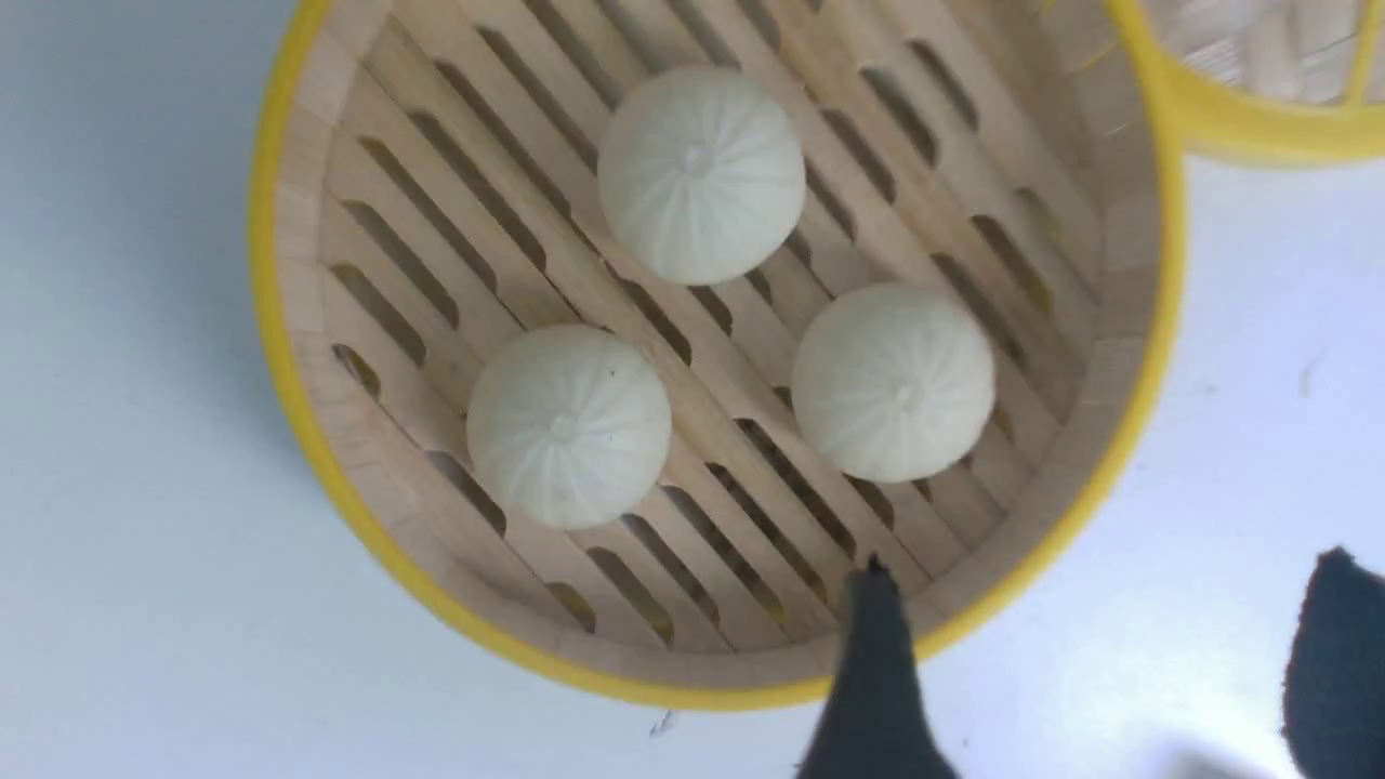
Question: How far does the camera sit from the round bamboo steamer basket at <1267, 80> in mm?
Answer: ~275 mm

